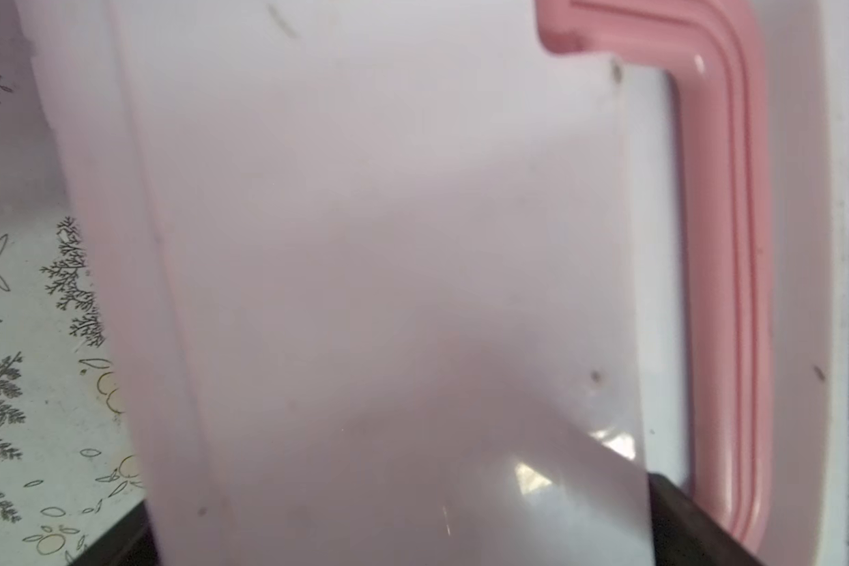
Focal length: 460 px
the pink handle at 644,1 separation from fingertips:
94 millimetres
